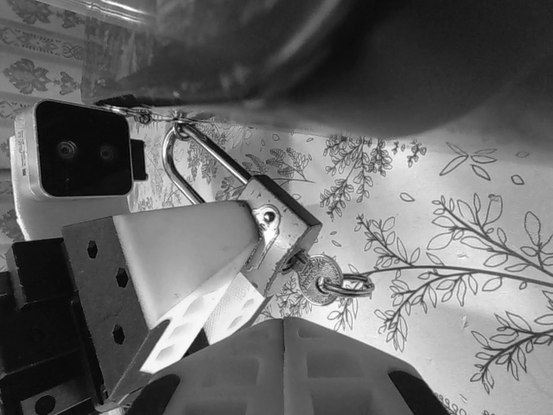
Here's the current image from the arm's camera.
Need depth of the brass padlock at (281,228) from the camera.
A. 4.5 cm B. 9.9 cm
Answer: B
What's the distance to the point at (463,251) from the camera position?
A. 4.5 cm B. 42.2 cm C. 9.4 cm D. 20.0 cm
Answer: C
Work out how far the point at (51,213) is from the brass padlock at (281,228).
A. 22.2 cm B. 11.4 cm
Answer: B
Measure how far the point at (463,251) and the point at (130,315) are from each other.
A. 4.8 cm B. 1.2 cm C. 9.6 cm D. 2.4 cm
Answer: C
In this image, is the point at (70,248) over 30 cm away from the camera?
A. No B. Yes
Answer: A
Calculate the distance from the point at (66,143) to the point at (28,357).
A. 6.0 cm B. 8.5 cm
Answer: B
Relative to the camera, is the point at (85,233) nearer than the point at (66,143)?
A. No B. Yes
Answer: B
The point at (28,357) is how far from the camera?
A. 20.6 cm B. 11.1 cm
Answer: B
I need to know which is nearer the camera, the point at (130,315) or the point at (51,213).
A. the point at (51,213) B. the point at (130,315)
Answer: B
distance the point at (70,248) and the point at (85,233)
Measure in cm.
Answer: 1.2 cm.
